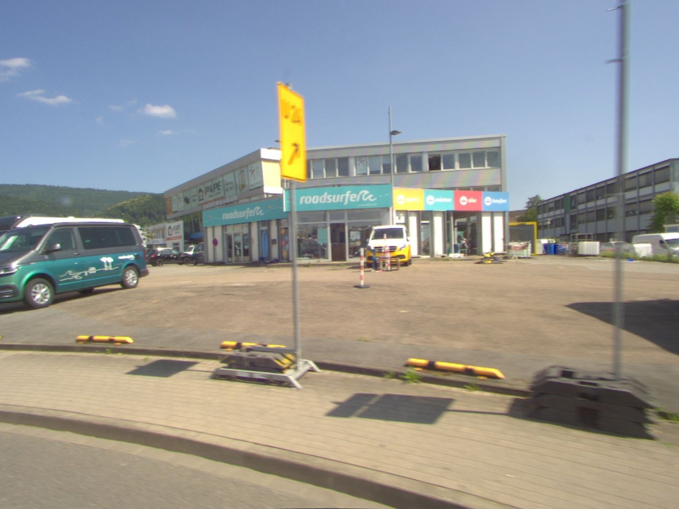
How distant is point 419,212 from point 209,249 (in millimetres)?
16623

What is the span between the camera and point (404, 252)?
18.3 meters

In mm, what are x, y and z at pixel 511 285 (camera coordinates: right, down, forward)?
(4440, 762, 10925)

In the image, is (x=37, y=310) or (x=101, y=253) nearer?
(x=37, y=310)

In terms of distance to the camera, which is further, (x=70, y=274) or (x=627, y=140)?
(x=70, y=274)

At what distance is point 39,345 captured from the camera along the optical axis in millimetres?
6141

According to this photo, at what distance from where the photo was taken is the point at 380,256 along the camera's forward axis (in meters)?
18.2

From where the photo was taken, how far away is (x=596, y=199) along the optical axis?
68.8 meters

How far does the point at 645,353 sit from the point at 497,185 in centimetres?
3837

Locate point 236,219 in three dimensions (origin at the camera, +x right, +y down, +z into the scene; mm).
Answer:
(-7646, -2461, 30614)

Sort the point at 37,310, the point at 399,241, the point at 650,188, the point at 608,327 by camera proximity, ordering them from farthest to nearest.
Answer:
the point at 650,188 → the point at 399,241 → the point at 37,310 → the point at 608,327

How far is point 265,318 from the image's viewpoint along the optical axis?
725 cm

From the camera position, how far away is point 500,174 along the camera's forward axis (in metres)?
40.6

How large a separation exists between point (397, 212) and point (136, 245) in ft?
58.0

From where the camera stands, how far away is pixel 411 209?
2708 cm

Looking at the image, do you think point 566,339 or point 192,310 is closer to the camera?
point 566,339

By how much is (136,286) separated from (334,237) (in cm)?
1909

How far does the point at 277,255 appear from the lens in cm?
2839

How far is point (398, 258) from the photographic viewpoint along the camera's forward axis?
52.4 feet

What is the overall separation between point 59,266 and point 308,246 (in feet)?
62.8

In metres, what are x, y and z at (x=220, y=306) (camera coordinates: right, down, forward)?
(-2.39, 1.00, 8.27)

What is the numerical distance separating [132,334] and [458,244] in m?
32.0

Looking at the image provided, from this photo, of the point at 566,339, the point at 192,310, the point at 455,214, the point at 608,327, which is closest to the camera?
the point at 566,339
